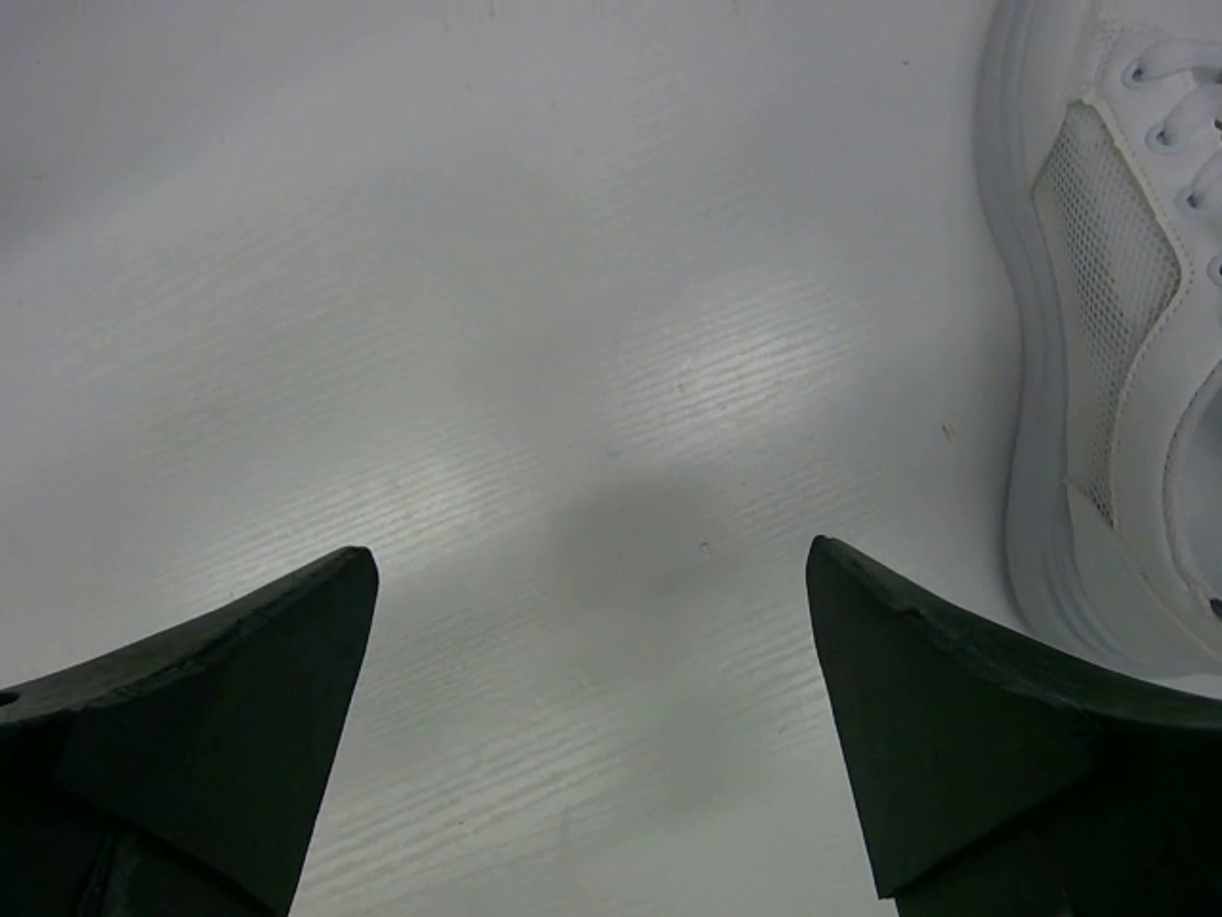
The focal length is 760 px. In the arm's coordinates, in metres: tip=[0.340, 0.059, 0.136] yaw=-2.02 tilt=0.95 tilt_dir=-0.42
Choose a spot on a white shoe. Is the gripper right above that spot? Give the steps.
White shoe: pixel (1100, 90)
Spot straight below the gripper: (616, 543)
Gap right in the picture ≈ 0.137 m
Gap up in the picture ≈ 0.121 m
Picture right, in the arm's axes = (cos(yaw), sin(yaw)) = (cos(-2.02), sin(-2.02)) = (-0.434, -0.901)
Picture up, in the arm's axes = (-sin(yaw), cos(yaw)) = (0.901, -0.434)
Move = gap right × picture right + gap up × picture up = 0.137 × (-0.434, -0.901) + 0.121 × (0.901, -0.434) = (0.050, -0.176) m
Target = tip + move = (0.340, 0.059) + (0.050, -0.176) = (0.390, -0.117) m
Length of the move = √(0.050² + (-0.176)²) = 0.183 m
Lined up (within 0.02 m)? 0.183 ≥ 0.02, so no
